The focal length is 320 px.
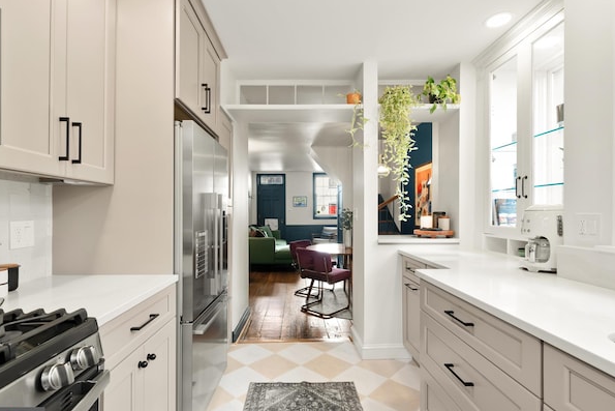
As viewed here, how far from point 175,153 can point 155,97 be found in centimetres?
30

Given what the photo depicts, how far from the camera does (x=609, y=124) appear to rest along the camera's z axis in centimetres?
142

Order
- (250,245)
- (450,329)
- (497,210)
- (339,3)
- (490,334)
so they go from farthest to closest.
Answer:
(250,245) > (497,210) > (339,3) > (450,329) > (490,334)

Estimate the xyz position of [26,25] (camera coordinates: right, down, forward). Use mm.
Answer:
(-961, -614, 1097)

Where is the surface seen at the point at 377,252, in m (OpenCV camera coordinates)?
(0.59, 0.39, 2.70)

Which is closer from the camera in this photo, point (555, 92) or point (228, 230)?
point (555, 92)

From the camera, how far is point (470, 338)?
1.25 m

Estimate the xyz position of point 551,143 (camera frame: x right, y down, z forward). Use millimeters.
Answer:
(1505, -381, 2009)

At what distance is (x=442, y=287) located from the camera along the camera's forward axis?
1.46m

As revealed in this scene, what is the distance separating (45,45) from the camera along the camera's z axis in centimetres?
119

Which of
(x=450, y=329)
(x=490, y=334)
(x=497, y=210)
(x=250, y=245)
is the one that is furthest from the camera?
(x=250, y=245)

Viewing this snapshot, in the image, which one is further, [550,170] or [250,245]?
[250,245]

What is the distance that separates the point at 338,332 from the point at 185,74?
2.68 metres

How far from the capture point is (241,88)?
330cm

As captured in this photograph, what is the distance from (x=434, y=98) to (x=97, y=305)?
2752mm

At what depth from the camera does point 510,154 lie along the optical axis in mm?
2380

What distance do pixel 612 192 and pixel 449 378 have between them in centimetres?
107

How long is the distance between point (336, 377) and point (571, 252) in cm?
170

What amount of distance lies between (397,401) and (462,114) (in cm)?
228

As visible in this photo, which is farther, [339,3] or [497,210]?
[497,210]

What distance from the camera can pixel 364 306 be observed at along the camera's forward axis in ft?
8.82

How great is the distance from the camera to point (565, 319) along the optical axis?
3.20 feet

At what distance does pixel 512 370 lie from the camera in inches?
40.5
